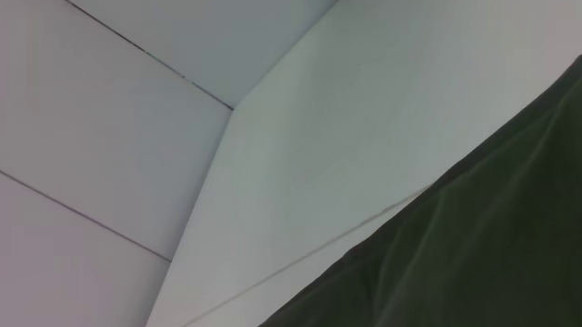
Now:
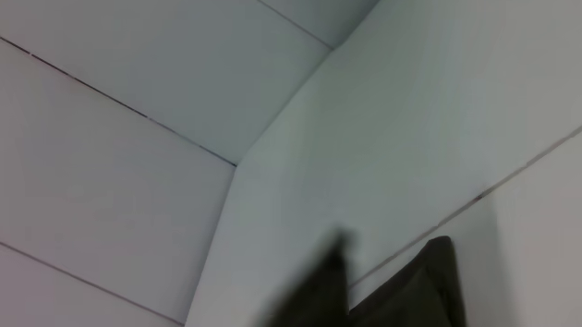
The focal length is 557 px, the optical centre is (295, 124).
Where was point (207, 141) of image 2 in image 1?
[205, 82]
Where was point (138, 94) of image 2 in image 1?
[137, 27]
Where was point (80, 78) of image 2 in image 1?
[79, 5]
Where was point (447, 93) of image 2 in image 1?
[462, 47]
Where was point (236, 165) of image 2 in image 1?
[232, 109]
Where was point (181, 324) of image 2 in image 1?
[168, 260]
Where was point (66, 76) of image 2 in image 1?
[65, 1]
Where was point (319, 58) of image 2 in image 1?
[326, 5]
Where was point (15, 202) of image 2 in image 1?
[6, 126]
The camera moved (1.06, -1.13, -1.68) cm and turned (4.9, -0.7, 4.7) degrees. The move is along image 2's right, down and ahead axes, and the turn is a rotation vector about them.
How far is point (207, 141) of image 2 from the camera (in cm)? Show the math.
Same point in image 1: (205, 82)
Lens distortion: small
With the camera's turn undone = (205, 82) rotated by (-4.9, 0.7, -4.7) degrees = (211, 137)
Disparity in x = 211 - 207 = 4 px, too small to triangulate
Depth: about 124.2 cm
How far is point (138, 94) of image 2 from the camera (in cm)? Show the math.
Same point in image 1: (137, 27)
Lens distortion: small
With the camera's turn undone = (137, 27) rotated by (-4.9, 0.7, -4.7) degrees = (141, 88)
Disparity in y = 88 - 94 = -6 px, too small to triangulate
Depth: about 115.8 cm
